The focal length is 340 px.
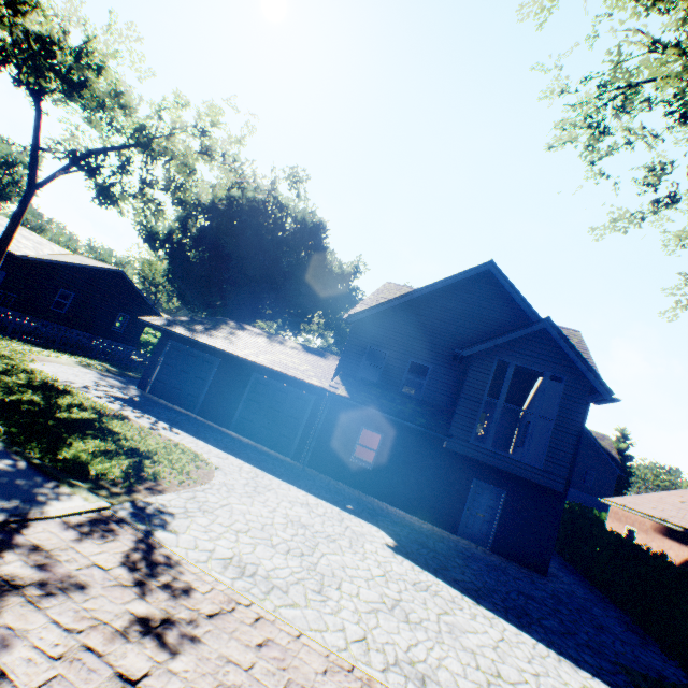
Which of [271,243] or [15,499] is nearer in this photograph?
[15,499]

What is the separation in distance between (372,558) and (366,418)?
722 centimetres

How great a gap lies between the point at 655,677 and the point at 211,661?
1006cm

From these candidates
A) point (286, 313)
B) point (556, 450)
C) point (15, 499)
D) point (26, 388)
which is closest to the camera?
point (15, 499)

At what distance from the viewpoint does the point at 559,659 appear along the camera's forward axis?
6828mm

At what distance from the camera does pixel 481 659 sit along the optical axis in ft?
19.1

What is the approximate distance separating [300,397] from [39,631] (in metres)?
12.9

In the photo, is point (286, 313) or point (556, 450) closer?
point (556, 450)

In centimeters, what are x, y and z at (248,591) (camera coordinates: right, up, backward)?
(-145, -378, -524)

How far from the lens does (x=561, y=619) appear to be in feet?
29.3

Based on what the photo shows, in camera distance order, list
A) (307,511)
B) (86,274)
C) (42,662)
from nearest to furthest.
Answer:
(42,662) → (307,511) → (86,274)

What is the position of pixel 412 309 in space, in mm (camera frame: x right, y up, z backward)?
(3169, 1622, -15969)

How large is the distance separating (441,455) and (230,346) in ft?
36.0

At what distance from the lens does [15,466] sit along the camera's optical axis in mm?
6035

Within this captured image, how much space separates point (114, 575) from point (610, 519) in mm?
25412

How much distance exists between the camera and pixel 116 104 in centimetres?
1767

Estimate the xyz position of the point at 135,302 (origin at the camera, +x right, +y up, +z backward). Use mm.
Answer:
(-18254, 3632, -30188)

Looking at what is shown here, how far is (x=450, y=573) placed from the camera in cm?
917

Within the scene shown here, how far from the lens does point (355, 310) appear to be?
679 inches

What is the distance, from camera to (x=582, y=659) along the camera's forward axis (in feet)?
23.6

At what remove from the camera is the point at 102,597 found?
4.02 meters

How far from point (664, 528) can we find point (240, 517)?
64.0 ft

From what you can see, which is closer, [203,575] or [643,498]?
[203,575]
